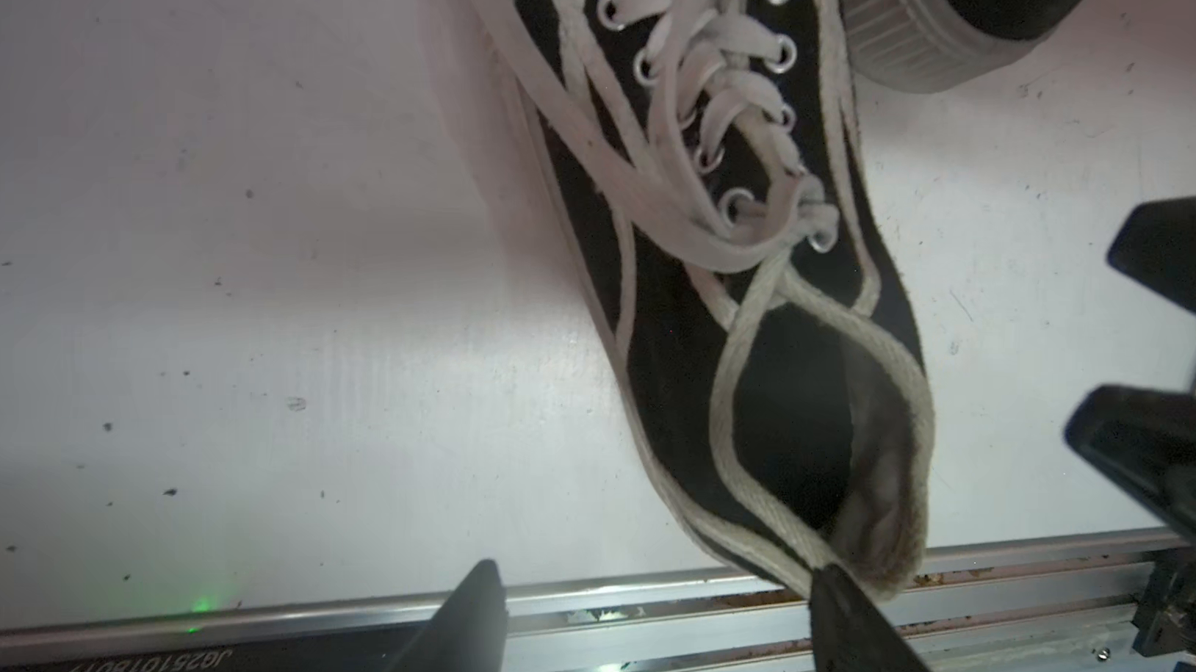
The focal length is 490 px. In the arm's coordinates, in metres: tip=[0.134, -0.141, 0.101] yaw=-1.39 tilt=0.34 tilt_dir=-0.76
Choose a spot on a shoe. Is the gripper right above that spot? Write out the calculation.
Shoe: at (656, 1)
Spot straight below the gripper: (580, 392)
Offset right in the image ≈ 0.016 m
Offset up in the image ≈ 0.108 m
Image right, in the arm's axes = (cos(yaw), sin(yaw)) = (cos(-1.39), sin(-1.39)) = (0.180, -0.984)
Image up, in the arm's axes = (-sin(yaw), cos(yaw)) = (0.984, 0.180)
Move = offset right · image right + offset up · image up = 0.016 · (0.180, -0.984) + 0.108 · (0.984, 0.180) = (0.109, 0.004) m
New position = tip + move = (0.134, -0.141) + (0.109, 0.004) = (0.243, -0.137) m
Distance to move = √(0.109² + 0.004²) = 0.109 m
Lined up (within 0.02 m)? 0.109 ≥ 0.02, so no
